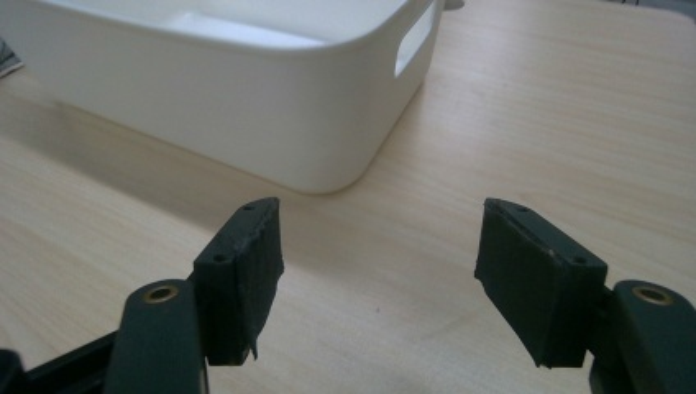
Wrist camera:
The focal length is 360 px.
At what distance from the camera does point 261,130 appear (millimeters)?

178 mm.

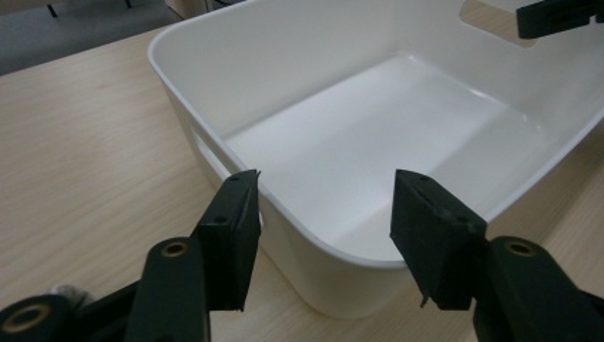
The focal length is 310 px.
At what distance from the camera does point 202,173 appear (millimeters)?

240 mm.

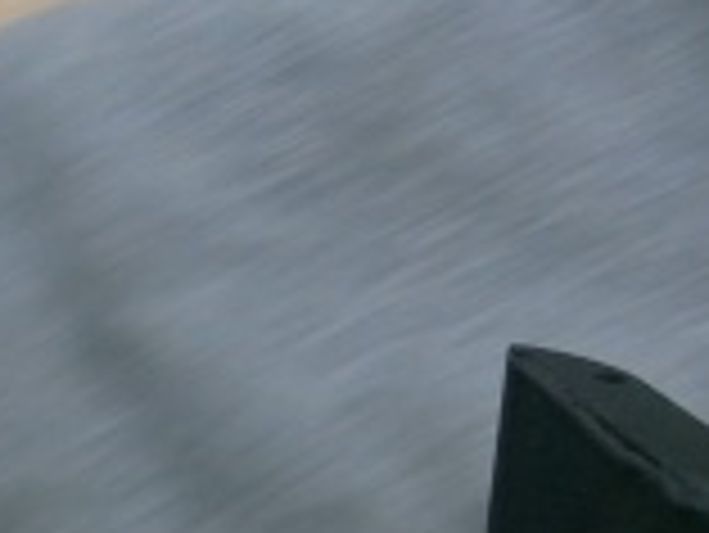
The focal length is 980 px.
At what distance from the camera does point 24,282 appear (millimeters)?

163 mm.

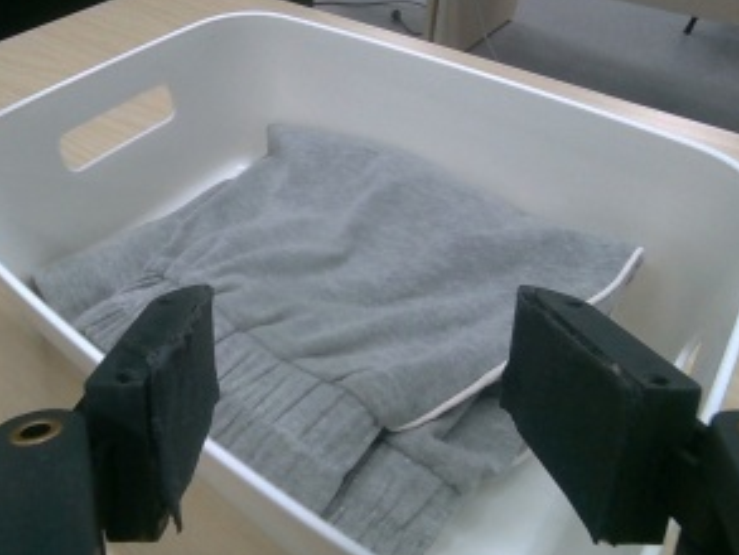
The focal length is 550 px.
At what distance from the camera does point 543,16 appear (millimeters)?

2298 mm.

